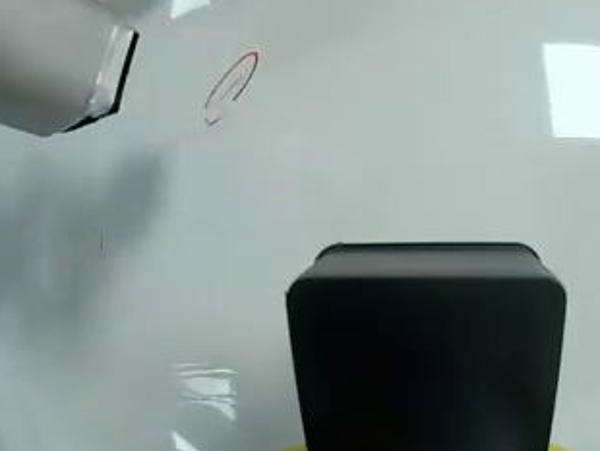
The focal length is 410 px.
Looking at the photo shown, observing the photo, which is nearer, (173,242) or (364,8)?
(364,8)

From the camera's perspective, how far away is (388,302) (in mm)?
66

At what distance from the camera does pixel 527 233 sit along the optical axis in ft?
0.523

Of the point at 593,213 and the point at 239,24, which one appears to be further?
the point at 239,24

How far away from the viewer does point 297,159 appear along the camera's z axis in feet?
0.661

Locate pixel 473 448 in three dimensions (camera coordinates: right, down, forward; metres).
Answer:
(0.031, 0.043, 0.064)

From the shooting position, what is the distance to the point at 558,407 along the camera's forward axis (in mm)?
148

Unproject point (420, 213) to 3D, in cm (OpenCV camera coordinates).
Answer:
(5.4, -0.6, 17.8)

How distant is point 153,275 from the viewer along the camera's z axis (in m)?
0.232

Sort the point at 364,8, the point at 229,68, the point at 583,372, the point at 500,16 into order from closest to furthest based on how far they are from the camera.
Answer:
the point at 583,372 → the point at 500,16 → the point at 364,8 → the point at 229,68

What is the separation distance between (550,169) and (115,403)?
299 mm

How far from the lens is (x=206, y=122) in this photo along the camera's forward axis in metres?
0.224

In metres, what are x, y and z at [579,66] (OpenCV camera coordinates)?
(0.127, -0.084, 0.153)

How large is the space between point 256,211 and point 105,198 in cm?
11.9

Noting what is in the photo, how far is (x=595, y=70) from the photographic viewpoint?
0.150 meters

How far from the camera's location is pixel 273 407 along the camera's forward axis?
200 millimetres

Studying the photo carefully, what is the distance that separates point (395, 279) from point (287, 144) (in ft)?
0.487

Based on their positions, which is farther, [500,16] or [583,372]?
[500,16]

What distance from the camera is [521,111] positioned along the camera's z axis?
0.536 ft

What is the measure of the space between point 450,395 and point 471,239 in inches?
4.63

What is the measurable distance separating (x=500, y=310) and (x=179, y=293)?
0.638ft

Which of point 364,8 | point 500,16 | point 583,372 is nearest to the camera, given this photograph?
point 583,372
